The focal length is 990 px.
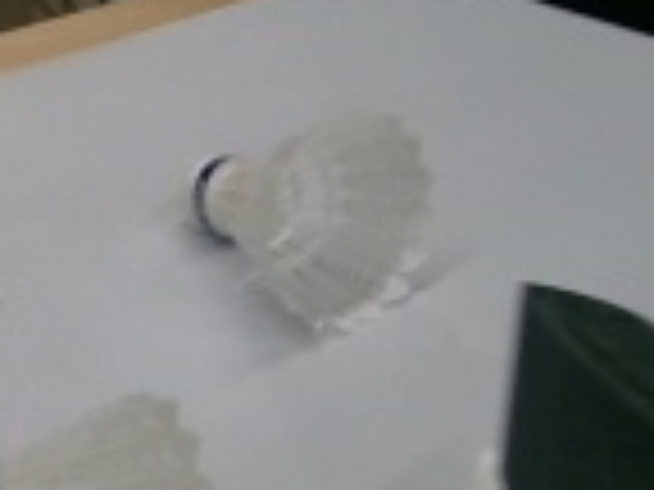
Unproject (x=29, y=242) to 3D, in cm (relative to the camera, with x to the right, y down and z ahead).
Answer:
(-10.0, -0.1, 32.3)

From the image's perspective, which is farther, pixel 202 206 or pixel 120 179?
pixel 120 179

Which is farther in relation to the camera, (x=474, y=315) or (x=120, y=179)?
(x=120, y=179)

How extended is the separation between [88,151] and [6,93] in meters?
0.074

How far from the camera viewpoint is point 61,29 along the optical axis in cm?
55.0

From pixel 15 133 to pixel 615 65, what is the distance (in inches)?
10.47

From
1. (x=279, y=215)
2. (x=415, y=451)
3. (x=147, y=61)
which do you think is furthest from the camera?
(x=147, y=61)

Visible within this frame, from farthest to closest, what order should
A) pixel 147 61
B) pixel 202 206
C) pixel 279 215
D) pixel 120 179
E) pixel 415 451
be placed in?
pixel 147 61 > pixel 120 179 > pixel 202 206 > pixel 279 215 > pixel 415 451

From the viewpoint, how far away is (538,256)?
334 millimetres

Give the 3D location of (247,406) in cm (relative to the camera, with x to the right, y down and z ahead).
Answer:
(-2.2, 4.3, 26.2)

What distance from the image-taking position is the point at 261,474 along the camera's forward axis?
0.241 metres

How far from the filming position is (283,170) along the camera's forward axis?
0.281m

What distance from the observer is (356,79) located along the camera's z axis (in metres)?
0.451

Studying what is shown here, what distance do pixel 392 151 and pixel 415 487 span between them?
0.101 meters

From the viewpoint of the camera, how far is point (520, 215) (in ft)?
1.165

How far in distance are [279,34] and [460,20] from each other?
9.1 centimetres

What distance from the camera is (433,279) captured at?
1.050 feet

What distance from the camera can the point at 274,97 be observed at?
1.410 feet

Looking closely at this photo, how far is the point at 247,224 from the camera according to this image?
0.955 feet

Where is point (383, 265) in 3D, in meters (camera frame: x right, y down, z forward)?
(0.016, 0.007, 0.310)

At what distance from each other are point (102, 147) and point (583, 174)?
0.593 ft

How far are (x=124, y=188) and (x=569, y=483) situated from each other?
283 mm

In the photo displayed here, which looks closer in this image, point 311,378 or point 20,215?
point 311,378
